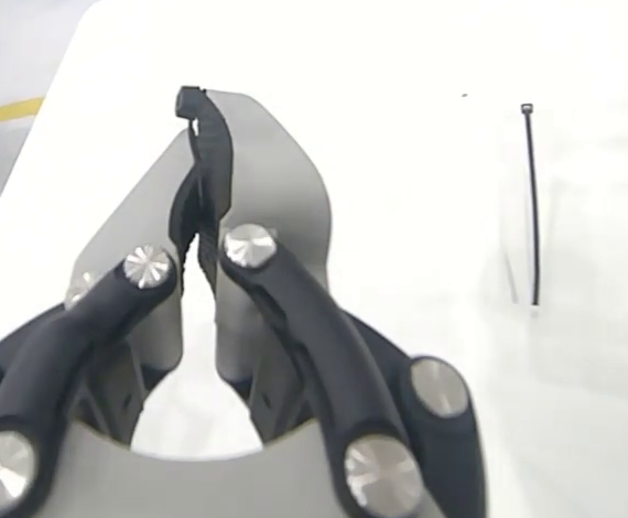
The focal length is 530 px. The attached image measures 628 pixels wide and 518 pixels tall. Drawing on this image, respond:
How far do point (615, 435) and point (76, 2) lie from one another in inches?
98.00

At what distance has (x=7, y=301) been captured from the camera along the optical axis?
502 mm

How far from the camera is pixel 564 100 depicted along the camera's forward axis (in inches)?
11.23

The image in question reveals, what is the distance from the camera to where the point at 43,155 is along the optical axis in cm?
55.2

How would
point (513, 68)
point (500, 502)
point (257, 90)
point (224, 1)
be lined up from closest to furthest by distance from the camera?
point (500, 502) < point (513, 68) < point (257, 90) < point (224, 1)

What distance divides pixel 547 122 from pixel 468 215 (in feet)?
0.209

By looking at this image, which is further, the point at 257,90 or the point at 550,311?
the point at 257,90

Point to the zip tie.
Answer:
(534, 214)

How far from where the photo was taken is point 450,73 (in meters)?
0.320

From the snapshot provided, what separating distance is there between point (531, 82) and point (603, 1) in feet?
0.184

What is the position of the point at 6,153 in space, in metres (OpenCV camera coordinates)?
(-1.377, -0.457, 1.977)

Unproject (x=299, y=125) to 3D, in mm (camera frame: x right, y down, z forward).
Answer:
(-10, -103, 369)

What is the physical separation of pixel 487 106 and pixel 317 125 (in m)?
0.112

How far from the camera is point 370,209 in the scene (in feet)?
1.071

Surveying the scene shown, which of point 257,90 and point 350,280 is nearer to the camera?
point 350,280

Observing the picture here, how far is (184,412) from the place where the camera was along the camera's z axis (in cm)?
35.8

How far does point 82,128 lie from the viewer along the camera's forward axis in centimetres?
52.7

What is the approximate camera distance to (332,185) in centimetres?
34.4
